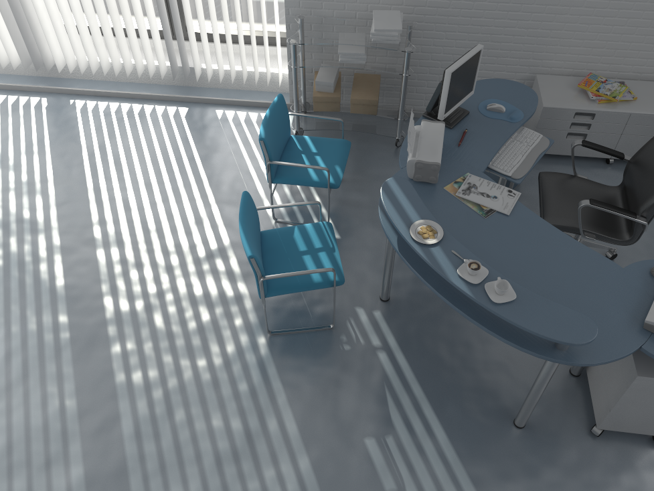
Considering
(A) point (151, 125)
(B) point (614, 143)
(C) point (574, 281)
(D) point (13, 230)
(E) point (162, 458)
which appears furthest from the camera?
(A) point (151, 125)

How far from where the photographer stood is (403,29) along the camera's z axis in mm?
4213

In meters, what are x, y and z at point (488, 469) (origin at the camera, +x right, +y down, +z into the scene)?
(0.81, 1.12, 2.97)

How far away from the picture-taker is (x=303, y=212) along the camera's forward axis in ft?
13.7

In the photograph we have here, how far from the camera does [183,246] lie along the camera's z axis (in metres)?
3.97

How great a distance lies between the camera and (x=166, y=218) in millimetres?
4144

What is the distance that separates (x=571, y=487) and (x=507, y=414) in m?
0.45

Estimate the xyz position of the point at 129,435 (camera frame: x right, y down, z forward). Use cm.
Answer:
(-103, 98, 309)

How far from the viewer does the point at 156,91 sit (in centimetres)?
518

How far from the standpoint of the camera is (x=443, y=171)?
3.33 metres

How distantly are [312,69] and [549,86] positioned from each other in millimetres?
1814

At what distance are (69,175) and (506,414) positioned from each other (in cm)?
346

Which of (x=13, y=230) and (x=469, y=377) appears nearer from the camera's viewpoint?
(x=469, y=377)

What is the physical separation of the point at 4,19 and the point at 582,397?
5.01m

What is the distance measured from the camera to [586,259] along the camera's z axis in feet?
9.50

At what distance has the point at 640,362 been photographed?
2.69m

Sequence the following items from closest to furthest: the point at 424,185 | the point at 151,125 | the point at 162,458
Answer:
1. the point at 162,458
2. the point at 424,185
3. the point at 151,125

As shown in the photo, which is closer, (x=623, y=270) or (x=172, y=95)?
(x=623, y=270)

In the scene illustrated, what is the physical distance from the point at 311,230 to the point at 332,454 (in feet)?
4.12

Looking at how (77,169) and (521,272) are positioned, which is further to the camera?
(77,169)

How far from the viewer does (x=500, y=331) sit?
2614 mm

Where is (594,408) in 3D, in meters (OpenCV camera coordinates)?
(1.40, 0.86, 3.10)

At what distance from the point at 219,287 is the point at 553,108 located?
104 inches
